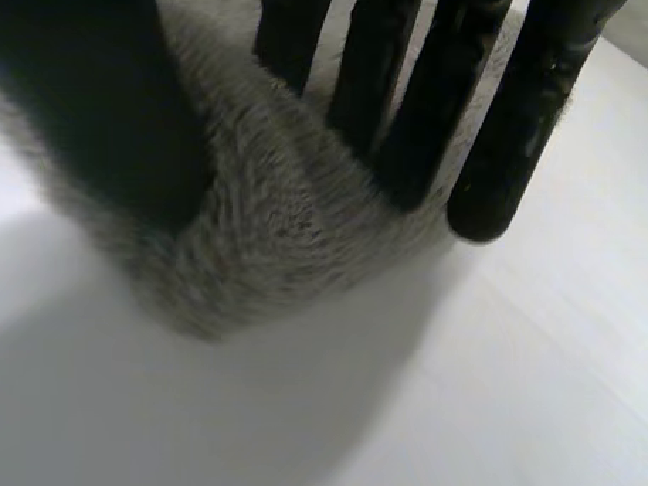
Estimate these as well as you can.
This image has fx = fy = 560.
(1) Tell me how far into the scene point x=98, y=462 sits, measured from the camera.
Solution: About 17.7 cm.
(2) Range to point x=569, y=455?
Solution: About 24.4 cm.
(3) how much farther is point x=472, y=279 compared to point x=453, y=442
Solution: About 5.0 cm.
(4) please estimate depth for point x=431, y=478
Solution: About 21.6 cm.
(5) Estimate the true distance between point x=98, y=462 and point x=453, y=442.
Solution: About 13.4 cm.
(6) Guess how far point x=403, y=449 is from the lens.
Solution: About 21.7 cm.
